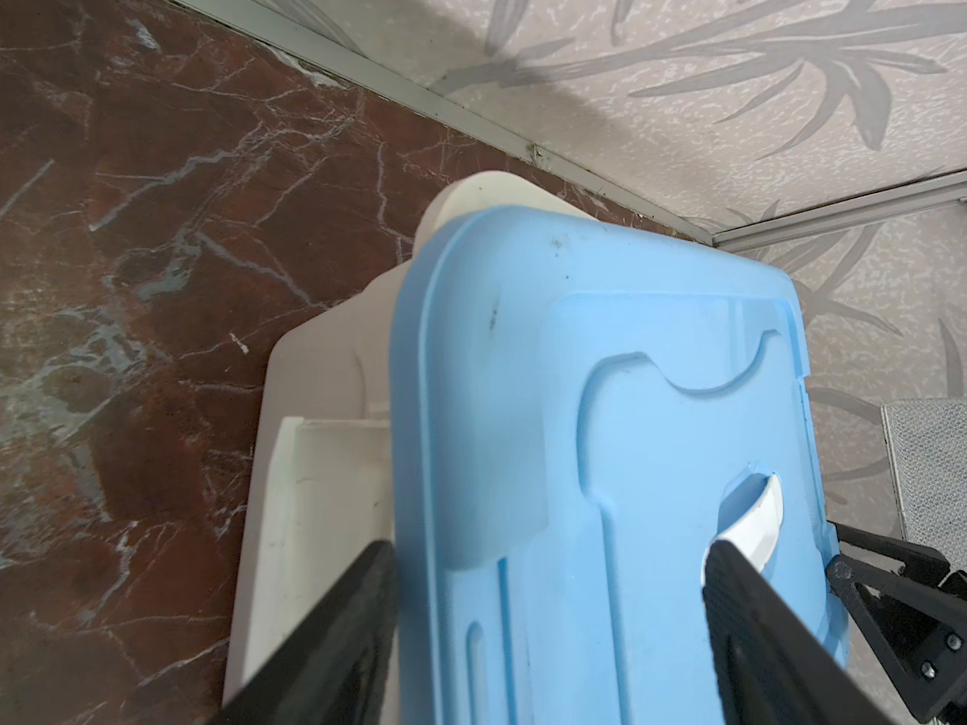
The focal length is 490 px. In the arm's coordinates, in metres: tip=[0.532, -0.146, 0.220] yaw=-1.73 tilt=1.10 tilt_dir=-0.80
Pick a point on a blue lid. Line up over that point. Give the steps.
Blue lid: at (601, 407)
Going straight down, the gripper lands at: (491, 564)
Offset right in the picture ≈ 0.043 m
Offset up in the picture ≈ 0.034 m
Picture right, in the arm's axes = (cos(yaw), sin(yaw)) = (cos(-1.73), sin(-1.73)) = (-0.159, -0.987)
Picture up, in the arm's axes = (-sin(yaw), cos(yaw)) = (0.987, -0.159)
Move = offset right × picture right + offset up × picture up = 0.043 × (-0.159, -0.987) + 0.034 × (0.987, -0.159) = (0.027, -0.048) m
Goal = tip + move = (0.532, -0.146) + (0.027, -0.048) = (0.559, -0.194) m
Distance to move = √(0.027² + (-0.048)²) = 0.055 m
Lined up to begin with (within 0.02 m)? 0.055 ≥ 0.02, so no
